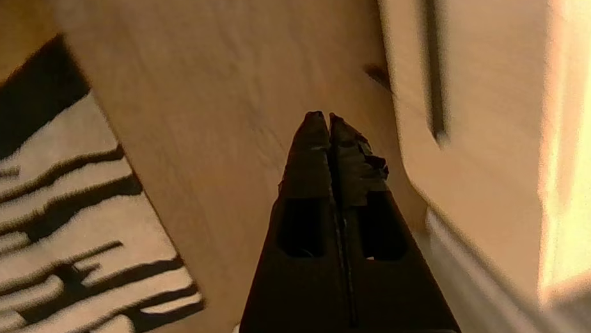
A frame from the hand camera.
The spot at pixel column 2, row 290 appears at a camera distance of 75 cm.
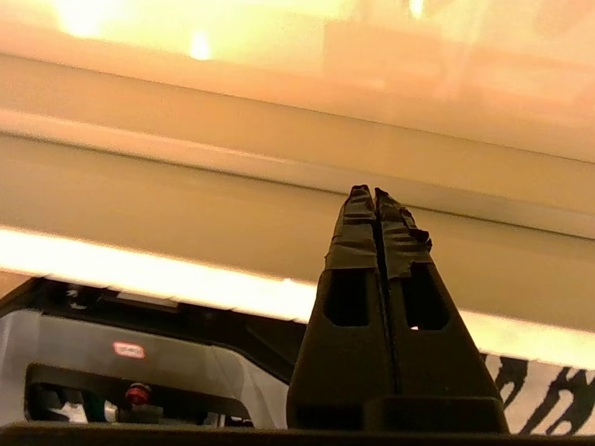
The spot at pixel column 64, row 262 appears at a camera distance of 27 cm.
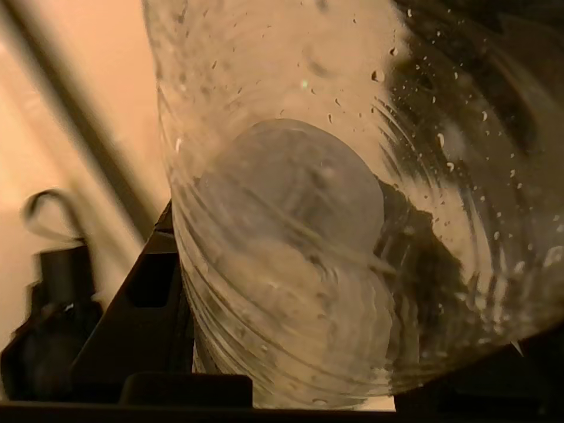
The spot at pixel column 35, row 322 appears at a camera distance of 24 cm.
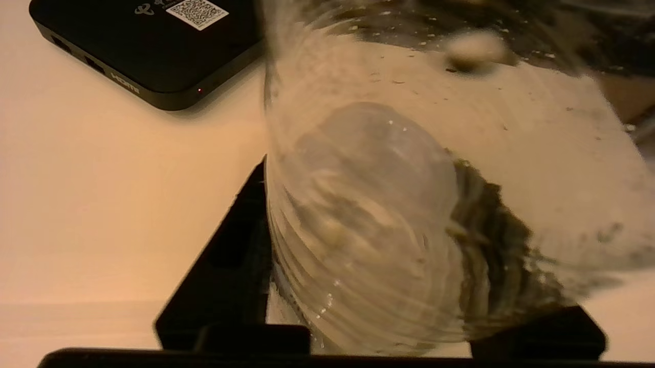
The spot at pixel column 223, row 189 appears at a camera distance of 18 cm.
